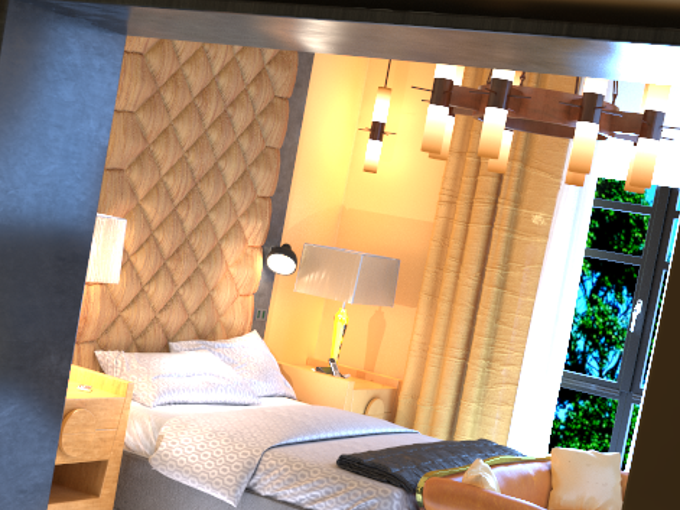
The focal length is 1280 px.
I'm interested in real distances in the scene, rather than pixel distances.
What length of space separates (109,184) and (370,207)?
7.75 feet

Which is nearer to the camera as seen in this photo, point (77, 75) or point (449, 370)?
point (77, 75)

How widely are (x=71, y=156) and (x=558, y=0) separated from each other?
6.53 ft

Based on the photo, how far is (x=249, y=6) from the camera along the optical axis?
360cm

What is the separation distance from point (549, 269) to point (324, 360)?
169cm

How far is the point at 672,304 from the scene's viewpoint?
7.78ft

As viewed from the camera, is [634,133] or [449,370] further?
[449,370]

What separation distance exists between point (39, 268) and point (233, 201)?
115 inches

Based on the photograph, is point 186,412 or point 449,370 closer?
point 186,412

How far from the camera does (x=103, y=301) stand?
6436 millimetres

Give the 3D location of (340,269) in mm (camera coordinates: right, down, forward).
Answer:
(-2, 86, 7562)

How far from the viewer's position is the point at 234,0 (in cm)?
364

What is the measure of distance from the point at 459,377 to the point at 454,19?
4.62 m

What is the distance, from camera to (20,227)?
4.32m

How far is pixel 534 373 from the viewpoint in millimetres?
7458

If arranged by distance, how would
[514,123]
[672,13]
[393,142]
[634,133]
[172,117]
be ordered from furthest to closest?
[393,142] > [172,117] > [514,123] > [634,133] > [672,13]

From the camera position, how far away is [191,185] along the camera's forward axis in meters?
6.90

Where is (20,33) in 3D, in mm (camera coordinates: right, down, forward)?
(-1047, -724, 4181)

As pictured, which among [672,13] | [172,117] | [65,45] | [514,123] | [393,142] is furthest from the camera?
[393,142]

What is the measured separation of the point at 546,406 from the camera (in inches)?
294

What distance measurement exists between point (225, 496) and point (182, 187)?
1913 millimetres

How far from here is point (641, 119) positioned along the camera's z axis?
5431mm

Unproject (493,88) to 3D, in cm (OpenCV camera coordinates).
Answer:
(61, -67, 523)
